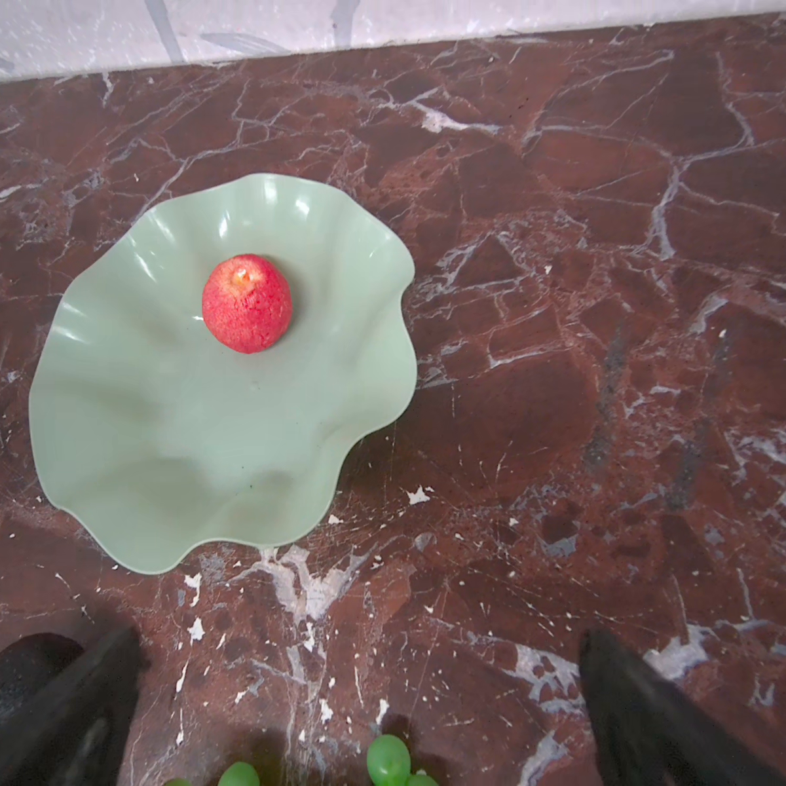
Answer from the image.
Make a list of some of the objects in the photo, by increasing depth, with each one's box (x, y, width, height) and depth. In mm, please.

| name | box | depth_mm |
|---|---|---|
| red apple | [202, 254, 91, 100] | 268 |
| green wavy bowl | [29, 174, 388, 400] | 290 |

